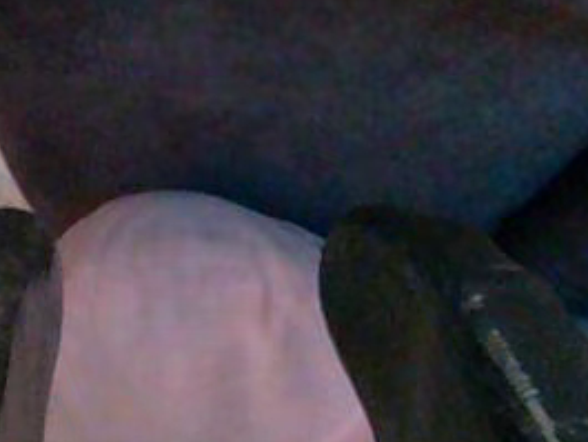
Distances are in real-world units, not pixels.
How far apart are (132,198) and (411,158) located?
97 millimetres

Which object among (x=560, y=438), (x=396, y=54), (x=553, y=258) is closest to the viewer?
(x=560, y=438)

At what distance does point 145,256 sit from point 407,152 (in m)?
0.095

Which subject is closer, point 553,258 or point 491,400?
point 491,400

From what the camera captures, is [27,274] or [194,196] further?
[194,196]

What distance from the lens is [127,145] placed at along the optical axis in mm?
309

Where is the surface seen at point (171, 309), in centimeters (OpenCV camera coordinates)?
(-4.1, 2.9, 29.6)

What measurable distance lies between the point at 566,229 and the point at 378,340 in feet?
0.916

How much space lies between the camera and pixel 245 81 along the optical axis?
0.877ft

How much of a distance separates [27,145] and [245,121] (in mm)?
96

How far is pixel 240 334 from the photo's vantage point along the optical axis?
0.983 ft

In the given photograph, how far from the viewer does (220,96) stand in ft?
0.905

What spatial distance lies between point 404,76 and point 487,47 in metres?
0.024

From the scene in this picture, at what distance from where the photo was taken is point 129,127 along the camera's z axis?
0.975ft

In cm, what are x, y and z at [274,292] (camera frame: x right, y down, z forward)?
(-0.7, 2.4, 30.5)

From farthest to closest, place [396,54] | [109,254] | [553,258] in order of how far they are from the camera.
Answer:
[553,258], [109,254], [396,54]

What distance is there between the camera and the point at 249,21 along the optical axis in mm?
238

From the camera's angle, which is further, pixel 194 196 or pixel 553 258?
pixel 553 258

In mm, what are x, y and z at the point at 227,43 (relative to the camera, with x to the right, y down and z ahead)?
(-19, -50, 249)

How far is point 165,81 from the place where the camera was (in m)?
0.269

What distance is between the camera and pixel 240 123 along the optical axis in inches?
11.41

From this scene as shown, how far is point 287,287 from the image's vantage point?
0.307 m

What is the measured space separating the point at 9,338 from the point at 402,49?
201 millimetres
